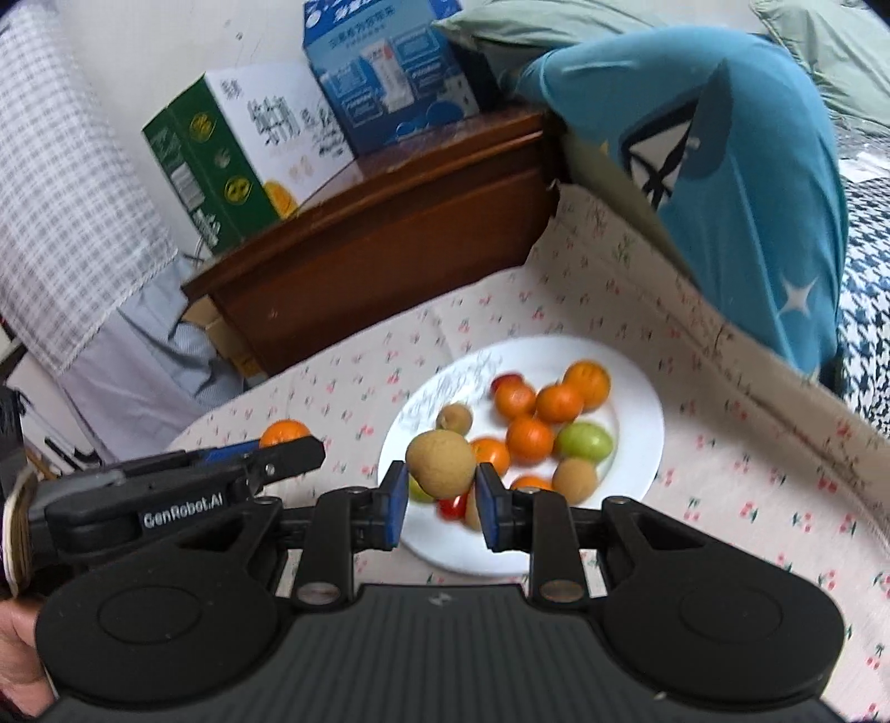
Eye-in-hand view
Query: The brown fruit located at [440, 457] is fixed. To meet it, should the white plate located at [632, 415] go farther from the camera or closer to the camera? Reply with one of those two words.
Result: Closer
Query: Is the orange located at [529, 437] narrower than a width of 2 centimeters?
Result: Nope
Query: Which is it for the red tomato located at [514, 377] to reach the brown fruit located at [440, 457]: farther from the camera, or closer to it?
Result: Closer
Query: Answer right or left: where is the white plate located at [632, 415] relative to the brown fruit located at [440, 457] in the photo?
Result: Right
